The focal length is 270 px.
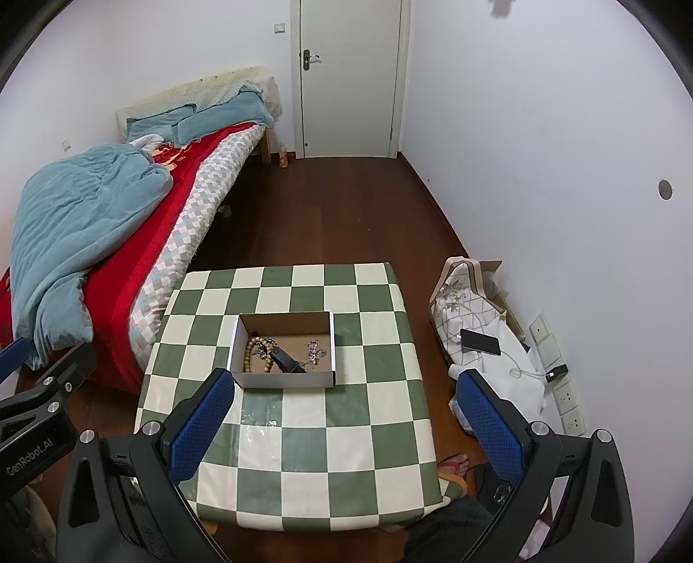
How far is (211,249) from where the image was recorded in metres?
1.355

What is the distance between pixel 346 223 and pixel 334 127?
1.134 m

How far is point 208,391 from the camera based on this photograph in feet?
0.285

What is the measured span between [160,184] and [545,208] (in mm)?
1384

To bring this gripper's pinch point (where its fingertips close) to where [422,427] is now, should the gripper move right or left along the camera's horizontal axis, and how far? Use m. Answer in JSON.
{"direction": "right", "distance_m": 0.132}

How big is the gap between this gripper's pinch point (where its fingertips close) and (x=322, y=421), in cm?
33.9

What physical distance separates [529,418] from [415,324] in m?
0.609

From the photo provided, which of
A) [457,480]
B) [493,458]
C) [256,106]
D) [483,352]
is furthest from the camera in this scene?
[256,106]

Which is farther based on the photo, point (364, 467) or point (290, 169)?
point (290, 169)

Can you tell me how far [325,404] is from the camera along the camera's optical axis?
1.432 ft

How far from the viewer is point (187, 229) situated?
0.759m

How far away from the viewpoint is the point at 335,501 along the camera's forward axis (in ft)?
1.062

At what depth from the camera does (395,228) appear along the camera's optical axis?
1515mm

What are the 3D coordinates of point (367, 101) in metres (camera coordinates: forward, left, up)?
(1.811, -0.187, 1.613)

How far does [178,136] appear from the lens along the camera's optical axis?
1.422 metres

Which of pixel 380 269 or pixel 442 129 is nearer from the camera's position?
pixel 380 269

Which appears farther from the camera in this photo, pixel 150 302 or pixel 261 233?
pixel 261 233

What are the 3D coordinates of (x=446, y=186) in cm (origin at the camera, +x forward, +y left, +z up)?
(142.4, -60.5, 64.8)

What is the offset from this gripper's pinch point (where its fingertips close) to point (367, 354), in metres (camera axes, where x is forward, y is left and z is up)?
(0.372, -0.042, -0.079)

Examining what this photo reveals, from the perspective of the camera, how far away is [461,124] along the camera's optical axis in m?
1.097

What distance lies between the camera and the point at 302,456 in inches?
14.69

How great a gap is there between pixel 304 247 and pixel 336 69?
5.118 feet

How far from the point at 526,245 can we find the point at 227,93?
7.411 feet

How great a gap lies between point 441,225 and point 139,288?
156.9cm

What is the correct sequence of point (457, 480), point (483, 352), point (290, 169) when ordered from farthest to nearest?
point (290, 169) > point (483, 352) > point (457, 480)

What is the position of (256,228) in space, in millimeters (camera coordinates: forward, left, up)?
(1483, 521, 391)

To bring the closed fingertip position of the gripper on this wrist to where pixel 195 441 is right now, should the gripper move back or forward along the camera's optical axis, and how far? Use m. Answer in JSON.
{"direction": "back", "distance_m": 0.059}
